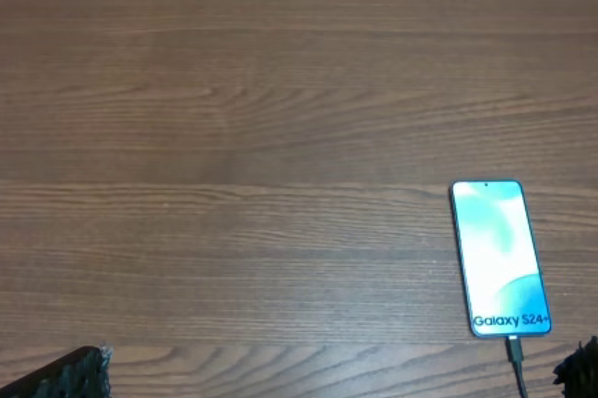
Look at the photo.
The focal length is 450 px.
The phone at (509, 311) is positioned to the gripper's right.
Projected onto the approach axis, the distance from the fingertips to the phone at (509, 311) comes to 0.266 meters.
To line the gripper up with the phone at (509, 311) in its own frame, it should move 0.173 meters to the right and 0.194 meters down.
